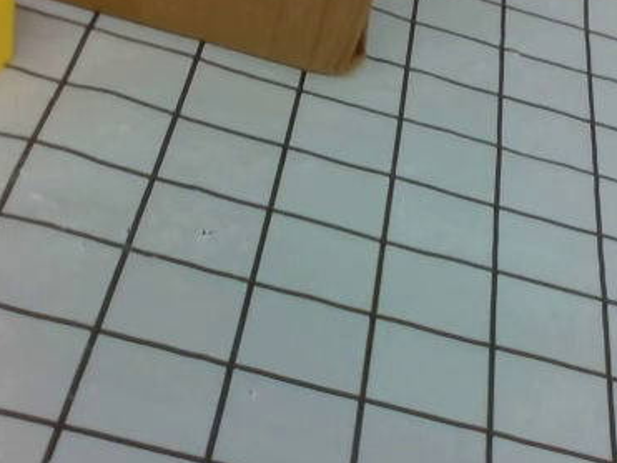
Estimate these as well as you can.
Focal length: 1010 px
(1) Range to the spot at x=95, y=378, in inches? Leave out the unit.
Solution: 13.0
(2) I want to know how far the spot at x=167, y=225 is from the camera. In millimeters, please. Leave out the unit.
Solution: 382
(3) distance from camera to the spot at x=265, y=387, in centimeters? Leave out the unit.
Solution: 34.5
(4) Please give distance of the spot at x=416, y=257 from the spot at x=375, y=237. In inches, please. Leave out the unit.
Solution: 0.7
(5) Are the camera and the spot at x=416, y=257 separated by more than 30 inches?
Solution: no
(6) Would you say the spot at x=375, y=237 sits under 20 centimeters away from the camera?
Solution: no
